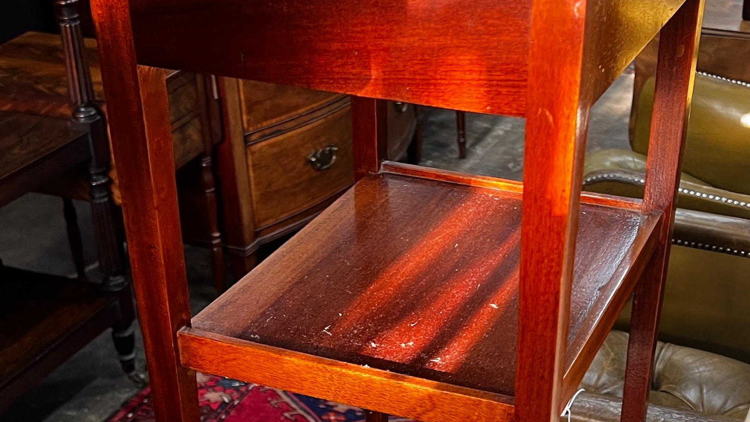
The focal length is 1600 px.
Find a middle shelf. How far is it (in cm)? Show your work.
Location: (415, 299)
Edge pixels: (178, 341), (648, 257)
Size in the image = √((648 − 178)² + (341 − 257)²) = 477 px
Real size ≈ 40.7 cm
Distance = focal length × real size ÷ size in the image = 1600 × 40.7 ÷ 477 = 136.5 cm
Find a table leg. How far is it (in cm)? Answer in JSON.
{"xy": [542, 328], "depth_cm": 116.0}
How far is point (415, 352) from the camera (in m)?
1.285
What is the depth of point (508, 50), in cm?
108.7
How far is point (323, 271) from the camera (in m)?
1.423
